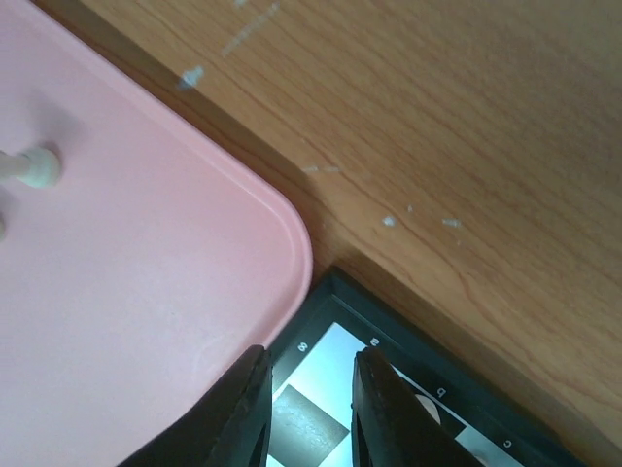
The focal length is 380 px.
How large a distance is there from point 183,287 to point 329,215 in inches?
2.84

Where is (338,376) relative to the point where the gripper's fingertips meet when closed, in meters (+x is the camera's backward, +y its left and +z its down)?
(-0.053, -0.010, 0.022)

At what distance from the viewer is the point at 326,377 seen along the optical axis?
5.89 inches

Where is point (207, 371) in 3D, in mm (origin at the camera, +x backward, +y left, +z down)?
(-171, 47, 62)

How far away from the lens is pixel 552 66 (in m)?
0.139

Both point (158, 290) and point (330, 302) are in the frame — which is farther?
point (158, 290)

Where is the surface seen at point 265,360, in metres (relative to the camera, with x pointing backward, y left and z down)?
(-0.083, 0.010, 0.028)

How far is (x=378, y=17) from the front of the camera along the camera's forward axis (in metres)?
0.144

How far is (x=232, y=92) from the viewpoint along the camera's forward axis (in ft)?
0.511

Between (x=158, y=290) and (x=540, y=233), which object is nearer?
(x=540, y=233)

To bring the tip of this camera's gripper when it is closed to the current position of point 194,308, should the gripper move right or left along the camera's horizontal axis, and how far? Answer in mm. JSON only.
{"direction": "left", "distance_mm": 53}

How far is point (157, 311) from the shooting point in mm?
171

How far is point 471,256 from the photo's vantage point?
0.497 feet

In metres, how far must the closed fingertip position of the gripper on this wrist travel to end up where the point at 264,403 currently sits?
0.016

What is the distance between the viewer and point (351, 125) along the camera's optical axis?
151 millimetres

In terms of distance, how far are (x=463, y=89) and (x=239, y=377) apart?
13.0 cm

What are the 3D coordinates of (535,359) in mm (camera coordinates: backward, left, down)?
(-154, -91, 52)

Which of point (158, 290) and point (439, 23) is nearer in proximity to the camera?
point (439, 23)

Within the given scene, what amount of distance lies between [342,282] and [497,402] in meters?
0.074

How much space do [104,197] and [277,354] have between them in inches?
4.01

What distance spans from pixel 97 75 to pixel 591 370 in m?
0.236

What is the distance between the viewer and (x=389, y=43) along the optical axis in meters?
0.145

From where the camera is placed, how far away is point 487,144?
145 mm

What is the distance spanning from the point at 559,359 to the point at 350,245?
0.315ft

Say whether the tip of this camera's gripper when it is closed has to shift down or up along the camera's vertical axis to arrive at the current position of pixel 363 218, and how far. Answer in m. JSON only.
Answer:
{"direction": "up", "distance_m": 0.040}
